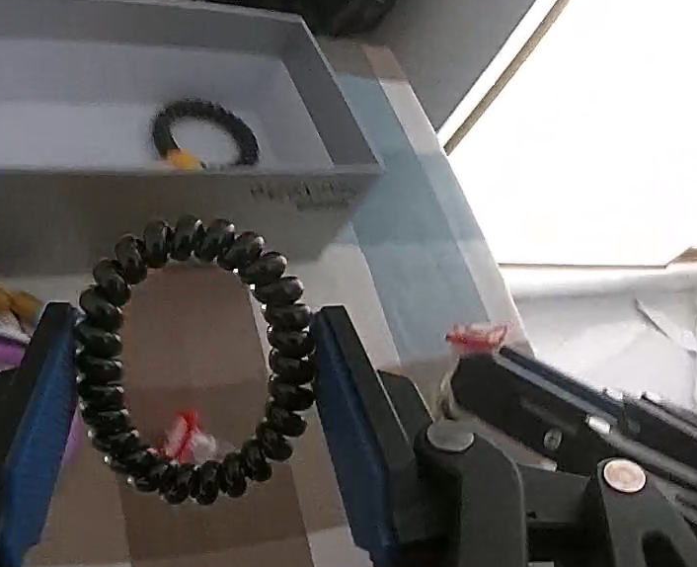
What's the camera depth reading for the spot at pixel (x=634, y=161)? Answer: 69.7 cm
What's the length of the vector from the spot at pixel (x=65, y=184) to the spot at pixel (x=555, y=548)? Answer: 16.0 cm
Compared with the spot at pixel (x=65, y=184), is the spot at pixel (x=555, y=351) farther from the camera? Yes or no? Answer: yes
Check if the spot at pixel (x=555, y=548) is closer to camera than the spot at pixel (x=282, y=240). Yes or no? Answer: yes
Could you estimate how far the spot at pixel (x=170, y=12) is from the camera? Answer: 23.2 cm
